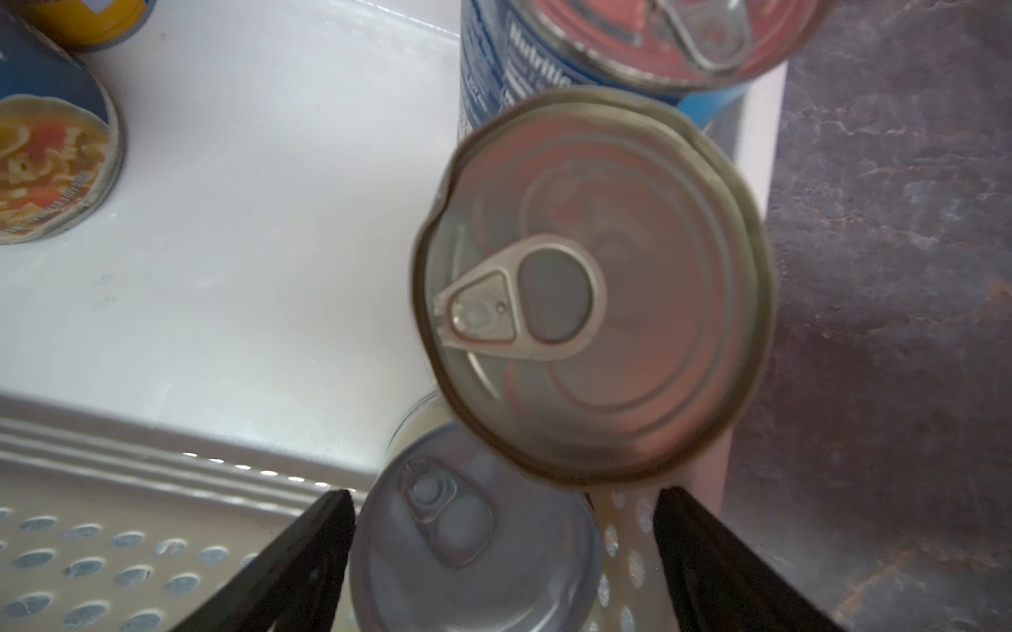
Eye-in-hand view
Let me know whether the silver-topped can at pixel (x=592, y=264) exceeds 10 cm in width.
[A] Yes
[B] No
[B]
